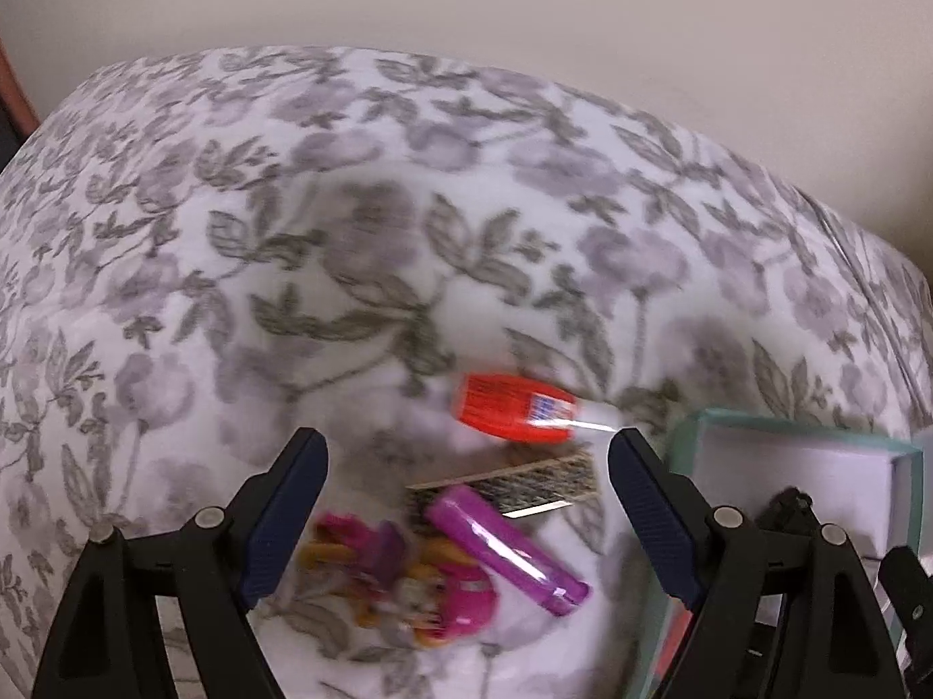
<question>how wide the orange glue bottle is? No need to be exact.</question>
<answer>about 3 cm</answer>
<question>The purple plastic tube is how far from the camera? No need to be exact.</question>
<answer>about 14 cm</answer>
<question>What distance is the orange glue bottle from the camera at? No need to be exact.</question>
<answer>about 17 cm</answer>
